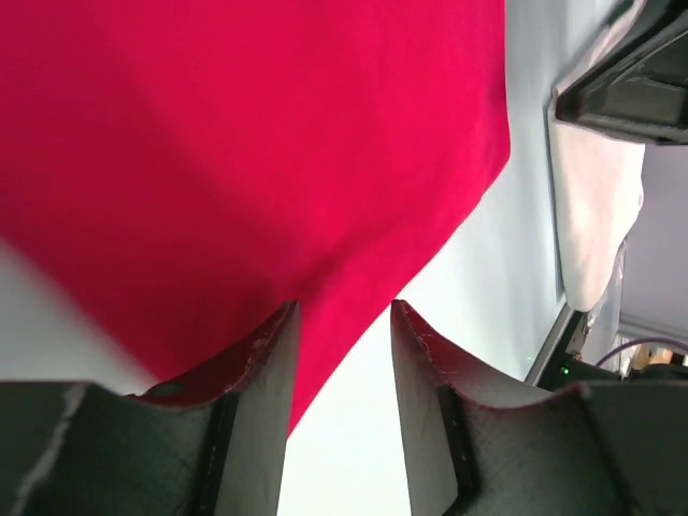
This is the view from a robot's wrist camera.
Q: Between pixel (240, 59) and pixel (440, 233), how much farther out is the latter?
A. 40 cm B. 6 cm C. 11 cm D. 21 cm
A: C.
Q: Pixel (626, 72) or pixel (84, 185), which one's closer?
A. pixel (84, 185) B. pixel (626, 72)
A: A.
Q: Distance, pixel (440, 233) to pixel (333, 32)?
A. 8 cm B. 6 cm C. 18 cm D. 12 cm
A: D.
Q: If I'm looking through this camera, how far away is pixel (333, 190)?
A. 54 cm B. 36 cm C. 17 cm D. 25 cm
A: C.
